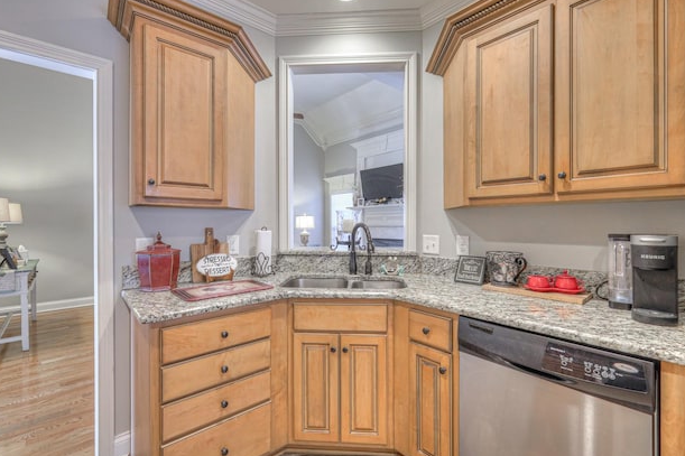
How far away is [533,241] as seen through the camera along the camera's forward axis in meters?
1.79

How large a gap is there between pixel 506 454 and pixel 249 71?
7.98ft

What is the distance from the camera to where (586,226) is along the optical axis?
1.60 meters

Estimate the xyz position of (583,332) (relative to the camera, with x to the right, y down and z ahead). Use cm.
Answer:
(81, 35, 109)

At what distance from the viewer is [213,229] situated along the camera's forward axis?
209 centimetres

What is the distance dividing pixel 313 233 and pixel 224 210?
195 inches

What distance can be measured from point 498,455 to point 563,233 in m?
1.09

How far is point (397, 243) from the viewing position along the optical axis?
5388 millimetres

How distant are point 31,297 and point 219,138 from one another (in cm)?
437

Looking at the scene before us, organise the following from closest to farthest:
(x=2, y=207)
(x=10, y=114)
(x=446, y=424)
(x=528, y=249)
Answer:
(x=446, y=424) < (x=528, y=249) < (x=2, y=207) < (x=10, y=114)

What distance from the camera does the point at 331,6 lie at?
7.28 ft

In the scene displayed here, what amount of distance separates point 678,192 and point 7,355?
5101 millimetres

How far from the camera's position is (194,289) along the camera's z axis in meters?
1.72

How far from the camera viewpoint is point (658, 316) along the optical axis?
1.16 metres

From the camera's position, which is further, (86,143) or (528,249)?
(86,143)

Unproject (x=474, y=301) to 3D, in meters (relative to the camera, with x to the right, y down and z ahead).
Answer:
(0.61, 0.34, 1.50)

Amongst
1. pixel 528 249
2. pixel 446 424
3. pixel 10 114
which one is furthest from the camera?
pixel 10 114

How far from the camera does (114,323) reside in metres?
1.76

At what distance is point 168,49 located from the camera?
5.42 ft

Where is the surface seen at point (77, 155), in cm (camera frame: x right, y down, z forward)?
(-414, -114, 504)

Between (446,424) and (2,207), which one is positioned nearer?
(446,424)

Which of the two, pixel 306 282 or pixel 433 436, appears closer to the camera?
pixel 433 436

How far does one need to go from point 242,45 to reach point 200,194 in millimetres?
924
